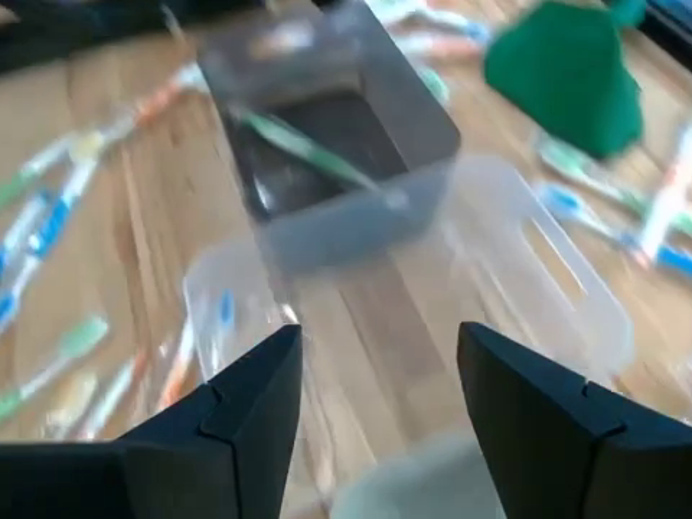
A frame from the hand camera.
Tell me the distance from the viewpoint to the surface at x=117, y=142. In centimeters, please.
Answer: About 41.2 cm
Tell me the distance from the viewpoint to the surface at x=663, y=156. In centimeters, please.
Answer: About 35.9 cm
Tell me the distance from the viewpoint to the surface at x=623, y=263. In centimeters, please.
Answer: About 31.7 cm
Tell me the distance from the viewpoint to the surface at x=342, y=159. In centimeters, please.
Answer: About 37.4 cm
Tell me the distance from the viewpoint to the surface at x=30, y=459. In centimeters, please.
Answer: About 3.4 cm
